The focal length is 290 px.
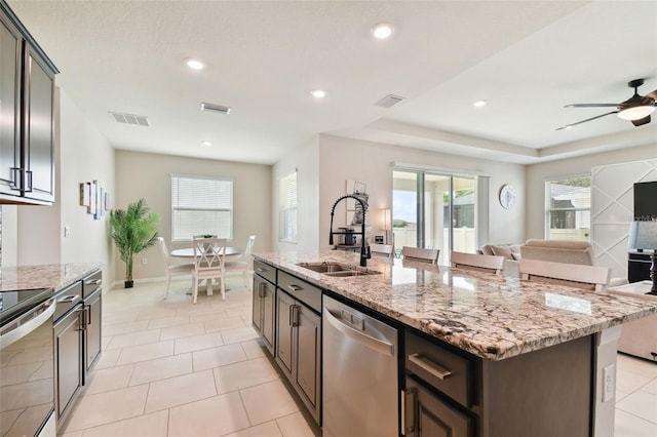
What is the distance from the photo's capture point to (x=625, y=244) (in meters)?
5.42

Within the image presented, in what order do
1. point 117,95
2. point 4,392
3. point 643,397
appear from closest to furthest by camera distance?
1. point 4,392
2. point 643,397
3. point 117,95

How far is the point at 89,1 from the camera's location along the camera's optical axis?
1820mm

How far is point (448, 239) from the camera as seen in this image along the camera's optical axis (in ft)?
20.5

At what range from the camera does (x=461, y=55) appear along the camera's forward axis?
94.0 inches

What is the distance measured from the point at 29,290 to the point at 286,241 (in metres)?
4.57

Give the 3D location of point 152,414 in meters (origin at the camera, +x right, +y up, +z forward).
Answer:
(-1.12, -1.25, 1.86)

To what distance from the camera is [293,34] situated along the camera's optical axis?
84.1 inches

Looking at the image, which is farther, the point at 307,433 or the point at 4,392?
the point at 307,433

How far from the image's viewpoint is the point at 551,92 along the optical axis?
3521 millimetres

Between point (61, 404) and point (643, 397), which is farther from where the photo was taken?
point (643, 397)

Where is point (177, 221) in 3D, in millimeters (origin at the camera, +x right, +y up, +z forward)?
(-3145, -53, 6109)

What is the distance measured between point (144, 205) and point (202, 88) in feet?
12.3

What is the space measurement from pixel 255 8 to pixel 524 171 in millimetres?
7389

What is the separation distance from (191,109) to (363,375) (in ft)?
11.7

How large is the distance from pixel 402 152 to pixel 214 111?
335cm

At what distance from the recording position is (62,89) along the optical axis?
3.03m

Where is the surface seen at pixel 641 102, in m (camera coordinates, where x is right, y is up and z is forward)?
(3.23, 1.21, 3.04)

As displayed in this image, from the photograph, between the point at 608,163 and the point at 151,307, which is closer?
the point at 151,307

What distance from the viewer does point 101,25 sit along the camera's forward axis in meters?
2.04

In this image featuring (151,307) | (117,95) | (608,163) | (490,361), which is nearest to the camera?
(490,361)

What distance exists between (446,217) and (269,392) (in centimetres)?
520

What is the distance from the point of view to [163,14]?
194cm
